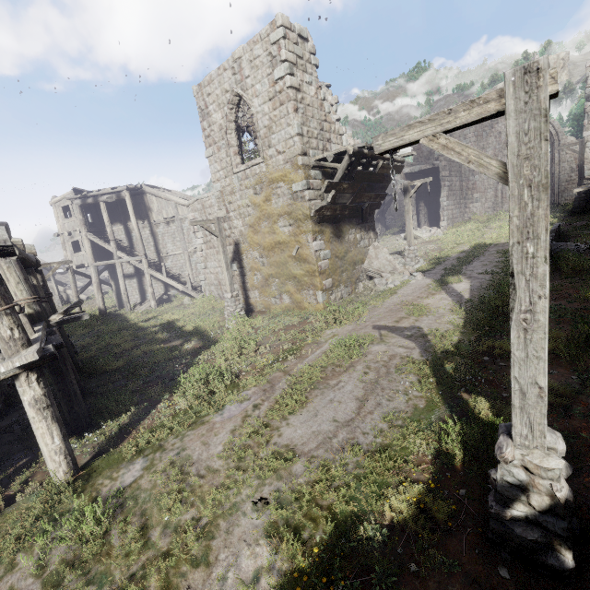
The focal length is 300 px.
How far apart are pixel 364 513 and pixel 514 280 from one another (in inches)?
138

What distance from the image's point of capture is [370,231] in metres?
16.1

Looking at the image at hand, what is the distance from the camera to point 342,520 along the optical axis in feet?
12.9

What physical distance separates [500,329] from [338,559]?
7.30 metres

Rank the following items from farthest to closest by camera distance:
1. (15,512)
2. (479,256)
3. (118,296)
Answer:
(118,296), (479,256), (15,512)

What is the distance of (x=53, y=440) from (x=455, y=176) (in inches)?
1273

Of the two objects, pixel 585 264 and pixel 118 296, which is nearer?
pixel 585 264

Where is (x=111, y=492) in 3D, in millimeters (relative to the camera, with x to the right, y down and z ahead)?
(-3032, 3260, 4863)

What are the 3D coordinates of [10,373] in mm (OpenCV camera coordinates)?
(-5024, 1392, 5211)

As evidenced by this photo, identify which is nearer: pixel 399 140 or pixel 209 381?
pixel 399 140

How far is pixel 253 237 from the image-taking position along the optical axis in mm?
14477

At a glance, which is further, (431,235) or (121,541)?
(431,235)

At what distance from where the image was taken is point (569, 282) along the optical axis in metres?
10.3

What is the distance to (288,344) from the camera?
1020 cm

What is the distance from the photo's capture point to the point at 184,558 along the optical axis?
3744mm

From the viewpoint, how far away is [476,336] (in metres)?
8.13

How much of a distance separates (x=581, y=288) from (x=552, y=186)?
2224 cm

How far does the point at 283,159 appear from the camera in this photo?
1220 centimetres

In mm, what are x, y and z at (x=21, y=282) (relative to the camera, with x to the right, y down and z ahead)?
(-6642, -302, 7168)

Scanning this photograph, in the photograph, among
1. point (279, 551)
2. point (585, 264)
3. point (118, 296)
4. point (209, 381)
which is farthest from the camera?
point (118, 296)

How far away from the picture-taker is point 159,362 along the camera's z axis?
39.0 ft

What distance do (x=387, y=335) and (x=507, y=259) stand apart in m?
9.07

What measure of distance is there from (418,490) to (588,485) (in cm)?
212
